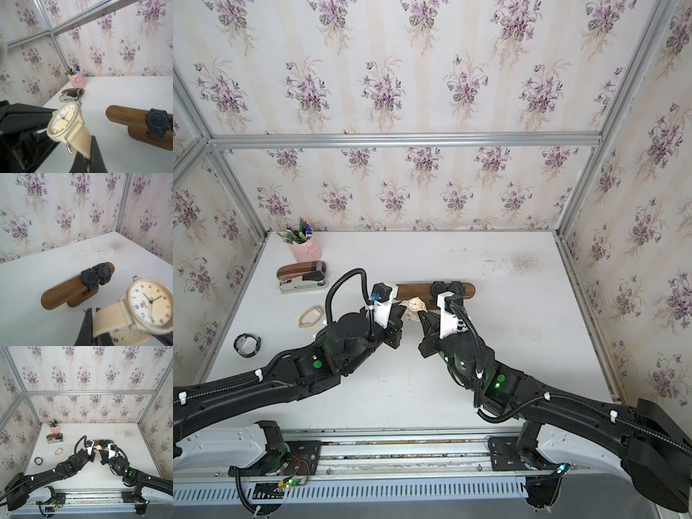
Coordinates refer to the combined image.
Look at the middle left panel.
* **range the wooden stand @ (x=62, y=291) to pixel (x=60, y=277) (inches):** 6.0
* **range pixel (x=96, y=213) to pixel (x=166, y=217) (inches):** 16.2
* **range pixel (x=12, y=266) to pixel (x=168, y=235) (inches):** 32.6
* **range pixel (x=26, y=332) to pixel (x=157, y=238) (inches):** 29.5
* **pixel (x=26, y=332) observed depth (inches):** 11.4
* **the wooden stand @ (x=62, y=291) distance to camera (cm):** 28.3
